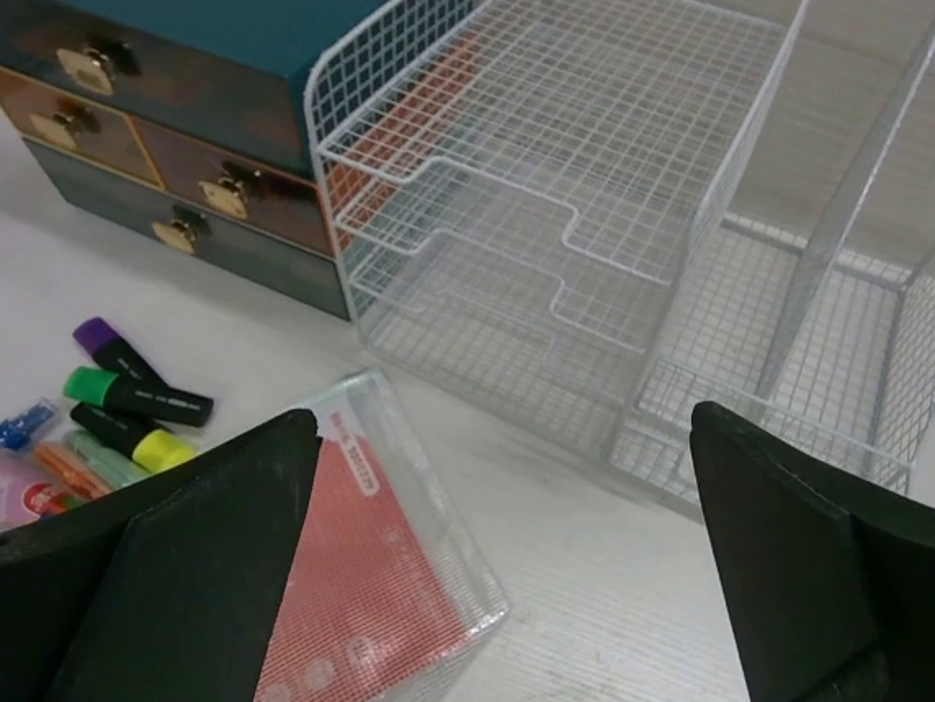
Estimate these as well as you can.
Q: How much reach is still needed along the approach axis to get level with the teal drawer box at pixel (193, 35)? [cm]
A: approximately 30.2 cm
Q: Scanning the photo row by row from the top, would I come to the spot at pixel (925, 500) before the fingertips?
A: no
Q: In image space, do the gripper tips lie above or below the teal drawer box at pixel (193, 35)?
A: below
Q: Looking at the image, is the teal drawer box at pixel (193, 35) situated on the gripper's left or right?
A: left
